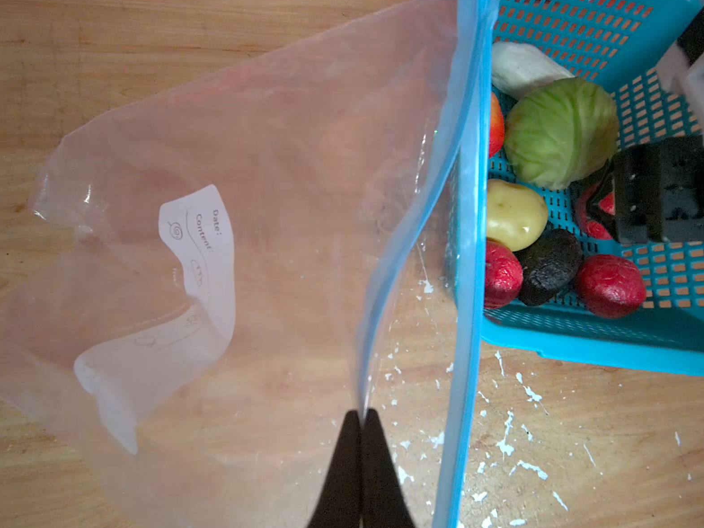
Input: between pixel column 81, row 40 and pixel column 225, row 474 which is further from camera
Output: Pixel column 81, row 40
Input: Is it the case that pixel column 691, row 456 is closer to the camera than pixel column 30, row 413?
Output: No
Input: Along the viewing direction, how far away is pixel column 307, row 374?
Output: 28.5 centimetres
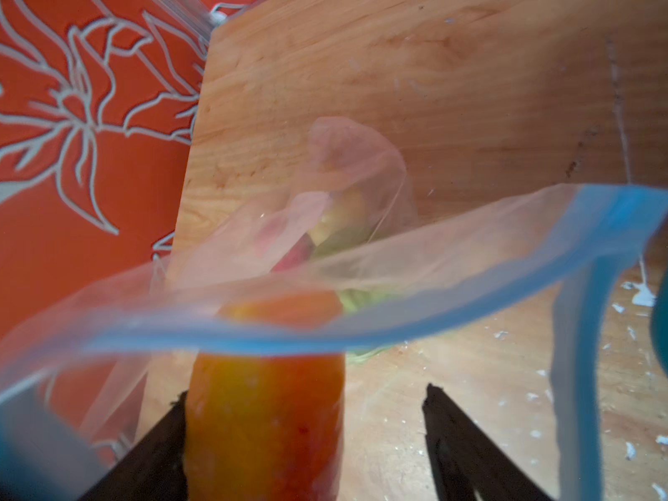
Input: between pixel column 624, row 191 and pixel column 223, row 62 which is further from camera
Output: Pixel column 223, row 62
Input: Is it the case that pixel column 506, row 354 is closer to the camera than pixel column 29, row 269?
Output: Yes
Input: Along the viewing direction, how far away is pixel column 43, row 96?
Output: 35.8 centimetres
